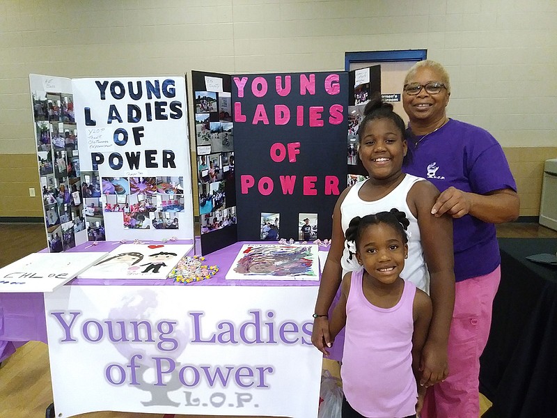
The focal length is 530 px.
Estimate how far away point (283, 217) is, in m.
2.92
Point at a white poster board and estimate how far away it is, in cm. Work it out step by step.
Pixel: (137, 153)
Endpoints: (119, 78), (158, 238)
Size in pixels = √((158 - 119)² + (238 - 78)²) = 165 px
Actual size ≈ 89.0 cm
Depth = focal length · actual size / size in pixels = 530 · 89.0 / 165 = 285.9 cm
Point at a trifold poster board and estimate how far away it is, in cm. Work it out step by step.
Pixel: (269, 155)
Endpoints: (243, 240), (293, 74)
Size in pixels = √((293 - 243)² + (240 - 74)²) = 173 px
Actual size ≈ 92.0 cm
Depth = focal length · actual size / size in pixels = 530 · 92.0 / 173 = 281.8 cm
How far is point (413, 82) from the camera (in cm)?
209.6
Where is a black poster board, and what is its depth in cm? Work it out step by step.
Pixel: (214, 160)
Endpoints: (210, 72), (218, 248)
Size in pixels = √((218 - 210)² + (248 - 72)²) = 176 px
Actual size ≈ 90.2 cm
Depth = focal length · actual size / size in pixels = 530 · 90.2 / 176 = 271.6 cm
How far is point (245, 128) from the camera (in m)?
2.85
